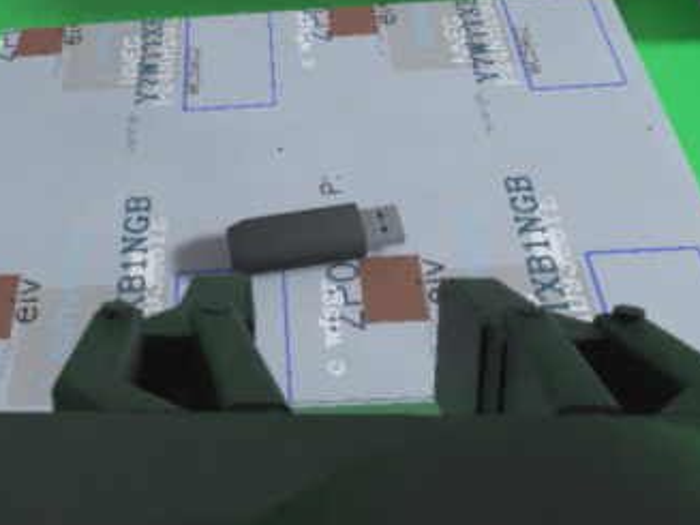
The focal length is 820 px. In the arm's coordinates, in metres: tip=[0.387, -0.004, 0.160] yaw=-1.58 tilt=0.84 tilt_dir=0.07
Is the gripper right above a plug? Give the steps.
Plug: at (311, 236)
Spot straight below the gripper: (334, 492)
Offset right in the image ≈ -0.003 m
Offset up in the image ≈ 0.065 m
Image right, in the arm's axes = (cos(yaw), sin(yaw)) = (cos(-1.58), sin(-1.58)) = (-0.009, -1.000)
Image up, in the arm's axes = (-sin(yaw), cos(yaw)) = (1.000, -0.009)
Move = offset right × image right + offset up × image up = -0.003 × (-0.009, -1.000) + 0.065 × (1.000, -0.009) = (0.065, 0.002) m
Goal = tip + move = (0.387, -0.004) + (0.065, 0.002) = (0.452, -0.002) m
Distance to move = √(0.065² + 0.002²) = 0.065 m
Lined up (within 0.02 m)? 0.065 ≥ 0.02, so no
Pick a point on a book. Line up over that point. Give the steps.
Book: at (313, 121)
Spot straight below the gripper: (334, 492)
Offset right in the image ≈ 0.001 m
Offset up in the image ≈ 0.121 m
Image right, in the arm's axes = (cos(yaw), sin(yaw)) = (cos(-1.58), sin(-1.58)) = (-0.009, -1.000)
Image up, in the arm's axes = (-sin(yaw), cos(yaw)) = (1.000, -0.009)
Move = offset right × image right + offset up × image up = 0.001 × (-0.009, -1.000) + 0.121 × (1.000, -0.009) = (0.121, -0.002) m
Goal = tip + move = (0.387, -0.004) + (0.121, -0.002) = (0.508, -0.006) m
Distance to move = √(0.121² + (-0.002)²) = 0.121 m
Already lined up (within 0.02 m)? 0.121 ≥ 0.02, so no
